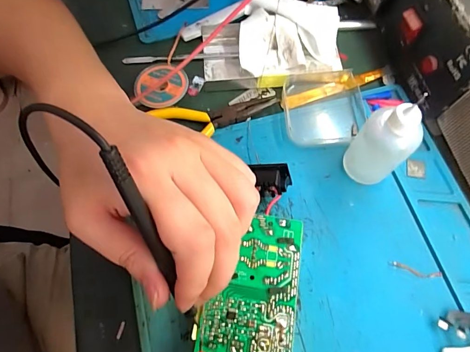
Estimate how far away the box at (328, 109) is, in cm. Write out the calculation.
Edges: (283, 110), (362, 110)
Physical size ≈ 6.6 cm
Apparent size = 362 - 283 = 79 px
Focal length ≈ 350 px
Depth = focal length × physical size / apparent size = 350 × 6.6 / 79 = 29.2 cm
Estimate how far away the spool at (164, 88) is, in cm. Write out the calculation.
Edges: (133, 86), (188, 86)
Physical size ≈ 4.7 cm
Apparent size = 188 - 133 = 55 px
Depth = focal length × physical size / apparent size = 350 × 4.7 / 55 = 29.9 cm
